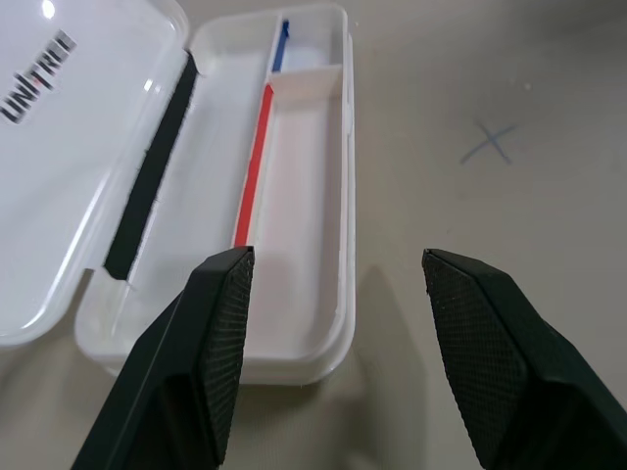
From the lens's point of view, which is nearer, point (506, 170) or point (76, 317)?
point (76, 317)

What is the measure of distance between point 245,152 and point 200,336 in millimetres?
119

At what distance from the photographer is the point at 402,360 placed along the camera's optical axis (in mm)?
114

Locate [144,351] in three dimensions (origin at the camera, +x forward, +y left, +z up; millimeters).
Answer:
(66, 29, -20)

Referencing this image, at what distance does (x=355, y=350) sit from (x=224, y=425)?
0.180 ft

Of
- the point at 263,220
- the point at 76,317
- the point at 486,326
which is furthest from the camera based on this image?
the point at 263,220

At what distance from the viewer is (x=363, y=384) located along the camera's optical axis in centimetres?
11.3

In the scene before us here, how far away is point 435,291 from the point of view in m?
0.10

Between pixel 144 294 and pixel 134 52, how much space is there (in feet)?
0.40

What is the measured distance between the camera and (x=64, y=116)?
5.85 inches

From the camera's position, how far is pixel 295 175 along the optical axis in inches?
6.16

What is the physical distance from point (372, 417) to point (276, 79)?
15.2 centimetres

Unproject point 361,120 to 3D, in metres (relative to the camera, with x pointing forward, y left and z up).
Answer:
(0.177, -0.022, 0.053)

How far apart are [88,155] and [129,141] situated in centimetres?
1.9

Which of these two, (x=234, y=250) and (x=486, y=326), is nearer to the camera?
(x=486, y=326)

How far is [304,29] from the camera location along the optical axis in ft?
0.71

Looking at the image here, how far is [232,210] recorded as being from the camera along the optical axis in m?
0.15

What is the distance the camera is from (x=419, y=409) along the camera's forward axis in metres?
0.11

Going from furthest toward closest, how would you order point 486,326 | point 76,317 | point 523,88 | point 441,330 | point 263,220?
point 523,88 > point 263,220 > point 76,317 > point 441,330 > point 486,326

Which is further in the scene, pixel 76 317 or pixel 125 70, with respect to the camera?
pixel 125 70

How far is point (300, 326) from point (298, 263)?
0.02 metres

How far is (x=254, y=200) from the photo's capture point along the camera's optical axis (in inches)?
5.82

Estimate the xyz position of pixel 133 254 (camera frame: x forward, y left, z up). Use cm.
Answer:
(14.5, 6.7, -0.7)
